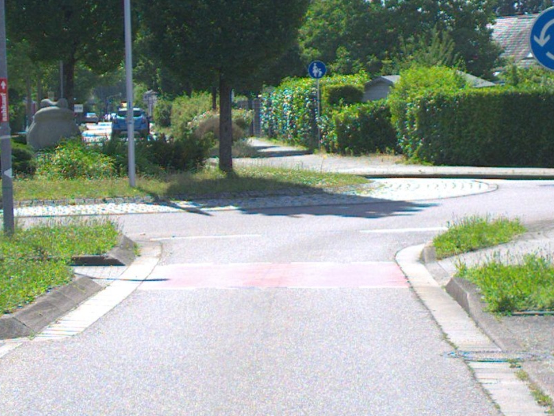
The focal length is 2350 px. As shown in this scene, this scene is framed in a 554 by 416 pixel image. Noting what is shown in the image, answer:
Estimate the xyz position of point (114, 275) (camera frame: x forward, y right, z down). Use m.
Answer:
(24.17, -1.67, 0.69)

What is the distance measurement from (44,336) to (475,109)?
45.6 meters

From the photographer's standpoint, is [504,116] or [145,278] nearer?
[145,278]

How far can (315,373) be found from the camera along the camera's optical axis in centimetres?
1483

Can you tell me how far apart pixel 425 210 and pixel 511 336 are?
18732 mm

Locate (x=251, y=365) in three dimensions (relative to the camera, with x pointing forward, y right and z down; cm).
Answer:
(1525, -17, 101)

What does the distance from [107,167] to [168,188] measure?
3045 mm

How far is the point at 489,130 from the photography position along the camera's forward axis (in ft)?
202

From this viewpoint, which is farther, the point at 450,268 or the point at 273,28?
the point at 273,28

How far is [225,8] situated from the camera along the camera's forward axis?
1656 inches

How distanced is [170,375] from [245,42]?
27802mm

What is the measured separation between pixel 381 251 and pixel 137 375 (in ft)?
46.7

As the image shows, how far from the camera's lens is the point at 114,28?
49442mm

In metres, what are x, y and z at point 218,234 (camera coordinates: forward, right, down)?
(31.89, -0.80, 0.36)

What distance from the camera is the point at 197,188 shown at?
40.5 metres

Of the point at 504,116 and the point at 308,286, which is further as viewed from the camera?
the point at 504,116

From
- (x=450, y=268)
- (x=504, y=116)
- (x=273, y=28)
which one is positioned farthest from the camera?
(x=504, y=116)

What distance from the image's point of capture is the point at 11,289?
725 inches

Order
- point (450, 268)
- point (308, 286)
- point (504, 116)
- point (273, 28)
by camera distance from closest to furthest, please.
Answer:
1. point (308, 286)
2. point (450, 268)
3. point (273, 28)
4. point (504, 116)

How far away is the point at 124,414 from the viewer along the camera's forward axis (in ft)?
41.4

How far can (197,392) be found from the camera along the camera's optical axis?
13.7 meters

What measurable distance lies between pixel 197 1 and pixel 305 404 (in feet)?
96.0

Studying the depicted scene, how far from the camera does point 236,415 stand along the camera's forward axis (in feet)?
41.4
